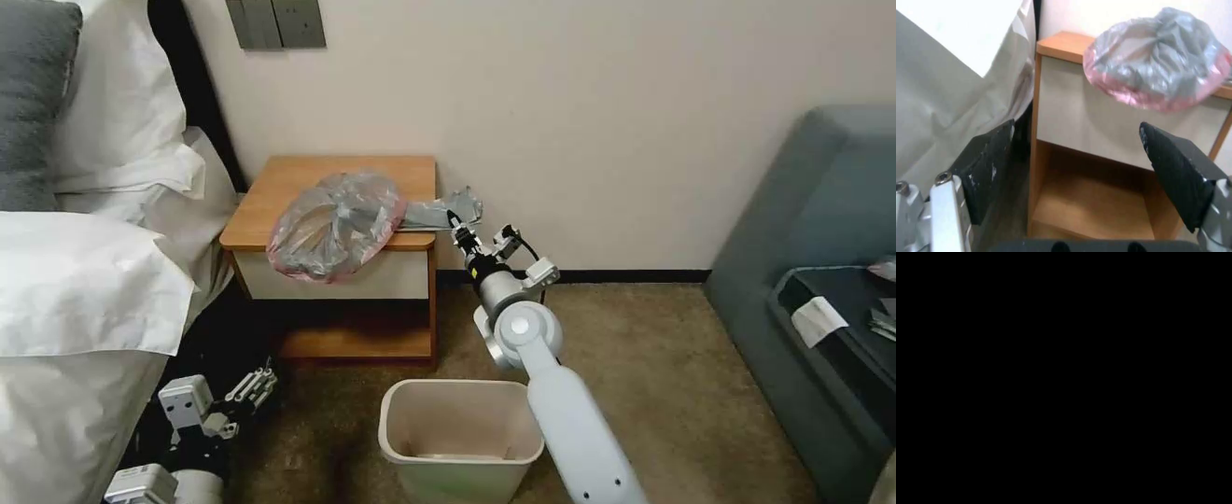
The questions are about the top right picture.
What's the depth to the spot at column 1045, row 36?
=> Around 63.0 centimeters.
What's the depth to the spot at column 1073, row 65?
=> Around 32.2 centimeters.
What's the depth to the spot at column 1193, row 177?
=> Around 7.9 centimeters.
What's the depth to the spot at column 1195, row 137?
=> Around 33.3 centimeters.
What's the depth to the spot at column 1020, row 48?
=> Around 18.6 centimeters.
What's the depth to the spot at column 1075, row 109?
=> Around 35.2 centimeters.
